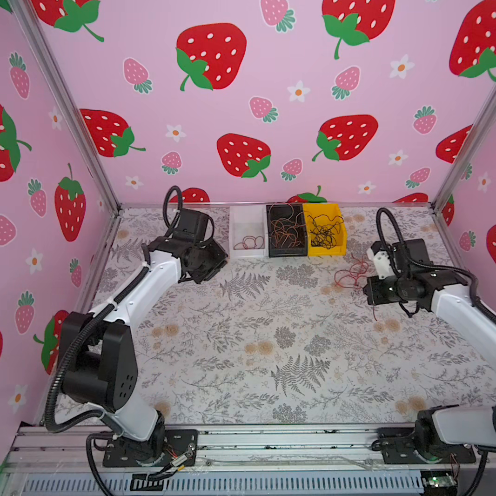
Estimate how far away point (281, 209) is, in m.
1.18
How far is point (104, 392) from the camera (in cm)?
45.7
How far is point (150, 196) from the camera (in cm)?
124.1
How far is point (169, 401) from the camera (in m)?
0.82
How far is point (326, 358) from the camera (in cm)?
88.7
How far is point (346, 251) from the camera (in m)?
1.08
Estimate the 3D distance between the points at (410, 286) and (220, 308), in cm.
53.0
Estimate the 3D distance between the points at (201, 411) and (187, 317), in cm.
25.1
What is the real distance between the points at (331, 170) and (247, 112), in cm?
35.7
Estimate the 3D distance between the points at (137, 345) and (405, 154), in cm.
100.8
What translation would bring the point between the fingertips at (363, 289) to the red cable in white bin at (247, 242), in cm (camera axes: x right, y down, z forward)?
-31.0, -12.0, 22.5
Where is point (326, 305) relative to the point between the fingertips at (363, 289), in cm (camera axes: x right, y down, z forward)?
-7.5, 6.3, 9.7
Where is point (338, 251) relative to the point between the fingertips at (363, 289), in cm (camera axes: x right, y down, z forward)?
-2.1, -9.3, 17.8
